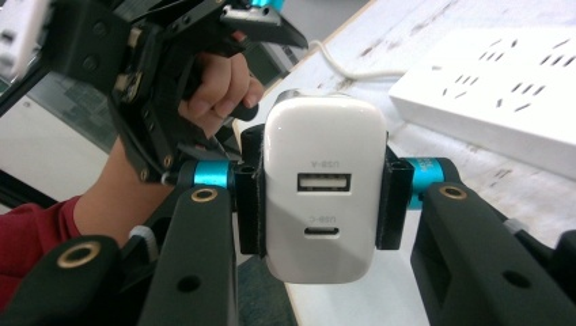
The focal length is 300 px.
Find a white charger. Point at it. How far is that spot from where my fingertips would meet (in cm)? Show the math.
Where the fingertips would meet: at (311, 179), depth ≈ 11.2 cm
White charger: at (325, 129), depth ≈ 8.1 cm
Forward = object depth - fingertip depth = 8.1 - 11.2 = -3.1 cm
Right of the fingertips ≈ 0.1 cm
Down from the fingertips ≈ -1.6 cm
Straight-line distance = √(forward² + right² + down²) = √((-3.1)² + 0.1² + (-1.6)²) = 3.5 cm
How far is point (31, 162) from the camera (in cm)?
219.6
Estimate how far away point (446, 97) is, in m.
0.215
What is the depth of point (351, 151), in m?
0.082
